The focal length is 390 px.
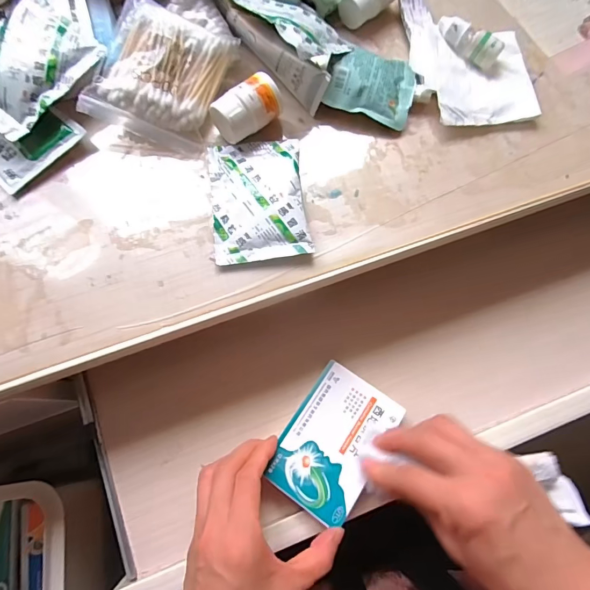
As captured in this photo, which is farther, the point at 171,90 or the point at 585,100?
the point at 585,100

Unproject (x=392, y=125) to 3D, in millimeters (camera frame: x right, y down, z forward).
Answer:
(77, -133, 306)

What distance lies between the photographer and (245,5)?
0.918 ft

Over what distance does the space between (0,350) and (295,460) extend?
221 millimetres

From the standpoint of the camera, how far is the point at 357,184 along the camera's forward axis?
0.976 feet

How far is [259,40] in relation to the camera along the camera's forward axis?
0.310 metres

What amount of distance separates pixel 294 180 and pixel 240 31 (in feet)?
0.462

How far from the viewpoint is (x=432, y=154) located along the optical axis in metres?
0.308

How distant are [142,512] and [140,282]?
198 millimetres

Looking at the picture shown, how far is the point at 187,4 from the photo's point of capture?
1.020 feet

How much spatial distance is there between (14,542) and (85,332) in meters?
0.378

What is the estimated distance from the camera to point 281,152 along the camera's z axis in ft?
0.963

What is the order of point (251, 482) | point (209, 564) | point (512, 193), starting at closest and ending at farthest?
1. point (209, 564)
2. point (251, 482)
3. point (512, 193)

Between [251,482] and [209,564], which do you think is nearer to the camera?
[209,564]

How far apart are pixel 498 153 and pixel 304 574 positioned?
0.341 meters

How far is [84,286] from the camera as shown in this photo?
268 millimetres

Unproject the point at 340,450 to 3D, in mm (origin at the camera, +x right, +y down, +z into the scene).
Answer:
(36, 123, 308)

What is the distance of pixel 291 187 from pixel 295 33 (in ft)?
0.350

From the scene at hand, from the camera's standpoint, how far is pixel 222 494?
0.269 metres

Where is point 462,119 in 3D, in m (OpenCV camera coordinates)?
(0.132, -0.139, 0.307)

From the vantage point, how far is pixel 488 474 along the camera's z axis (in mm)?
229

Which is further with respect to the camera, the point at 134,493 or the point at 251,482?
the point at 134,493

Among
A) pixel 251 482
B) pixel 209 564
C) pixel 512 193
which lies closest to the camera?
pixel 209 564
